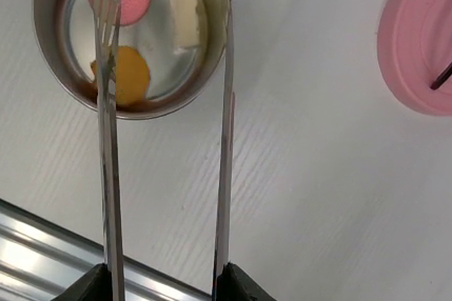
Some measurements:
To fit around the food located at 134,77, the fingers should spread 24 mm.
The distance from the camera to the food located at 134,77 is 291 mm.
The length of the food located at 134,77 is about 39 mm.
